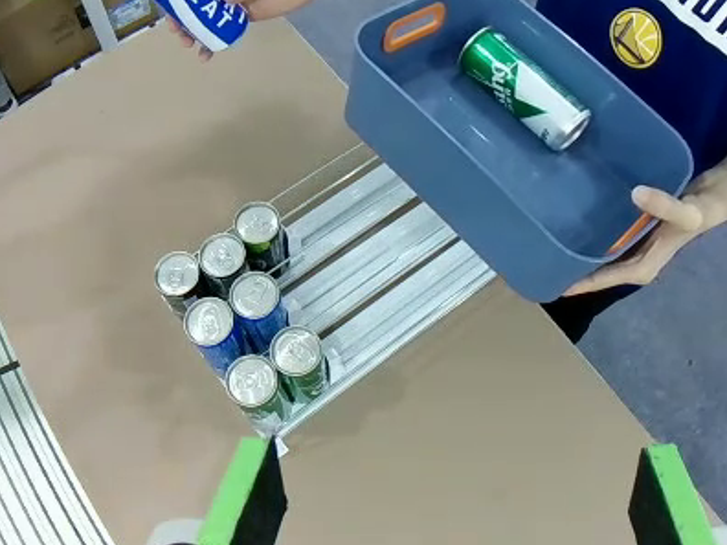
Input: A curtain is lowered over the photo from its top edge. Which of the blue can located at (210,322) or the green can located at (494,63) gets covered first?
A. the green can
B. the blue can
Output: A. the green can
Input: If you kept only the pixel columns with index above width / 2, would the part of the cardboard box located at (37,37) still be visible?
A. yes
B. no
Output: B. no
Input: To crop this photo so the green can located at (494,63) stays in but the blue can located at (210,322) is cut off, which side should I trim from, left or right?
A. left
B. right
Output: A. left
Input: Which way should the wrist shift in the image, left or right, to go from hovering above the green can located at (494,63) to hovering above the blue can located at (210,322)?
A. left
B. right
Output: A. left
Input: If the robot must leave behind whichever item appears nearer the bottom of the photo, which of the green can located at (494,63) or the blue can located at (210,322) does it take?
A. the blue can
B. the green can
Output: B. the green can
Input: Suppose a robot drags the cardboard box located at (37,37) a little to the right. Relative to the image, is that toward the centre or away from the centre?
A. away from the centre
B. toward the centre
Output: B. toward the centre
